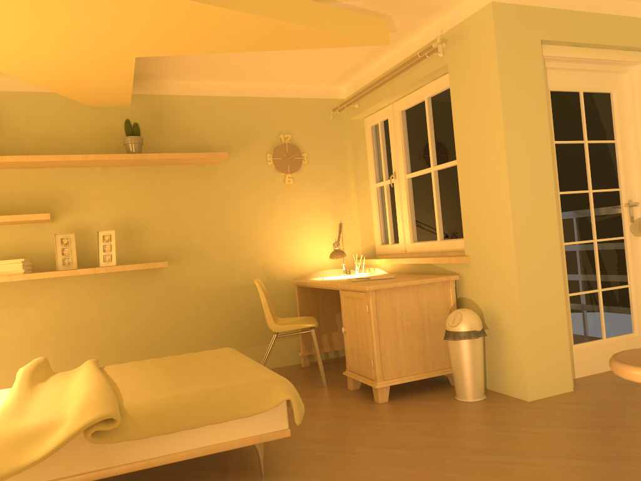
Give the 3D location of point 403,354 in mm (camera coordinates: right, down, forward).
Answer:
(521, 713, 3486)

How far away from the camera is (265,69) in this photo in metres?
4.33

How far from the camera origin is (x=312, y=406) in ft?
11.3

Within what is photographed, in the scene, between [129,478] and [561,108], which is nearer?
[129,478]

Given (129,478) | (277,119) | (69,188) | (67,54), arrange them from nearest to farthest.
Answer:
(129,478) → (67,54) → (69,188) → (277,119)

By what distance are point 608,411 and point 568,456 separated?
68 cm

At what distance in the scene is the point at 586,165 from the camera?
369 centimetres

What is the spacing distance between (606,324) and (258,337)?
8.56 ft

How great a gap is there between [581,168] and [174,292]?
3099mm

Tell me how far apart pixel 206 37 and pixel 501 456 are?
2.53 m

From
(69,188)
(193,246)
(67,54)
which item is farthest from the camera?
(193,246)

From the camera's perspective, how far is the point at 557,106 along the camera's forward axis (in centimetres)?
362

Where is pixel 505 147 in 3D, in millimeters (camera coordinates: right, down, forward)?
(1059, -532, 3179)

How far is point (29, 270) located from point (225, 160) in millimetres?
1620

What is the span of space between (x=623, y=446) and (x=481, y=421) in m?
0.68

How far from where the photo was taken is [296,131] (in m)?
4.84

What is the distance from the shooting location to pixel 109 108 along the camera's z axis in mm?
4268

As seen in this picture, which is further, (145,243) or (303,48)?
(145,243)

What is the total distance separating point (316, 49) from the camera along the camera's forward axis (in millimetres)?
4004

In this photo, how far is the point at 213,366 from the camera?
2.82 metres

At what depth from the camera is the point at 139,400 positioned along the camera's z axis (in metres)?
2.25

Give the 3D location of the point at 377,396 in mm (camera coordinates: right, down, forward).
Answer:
(350, 952, 3397)

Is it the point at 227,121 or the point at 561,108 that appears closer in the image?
the point at 561,108
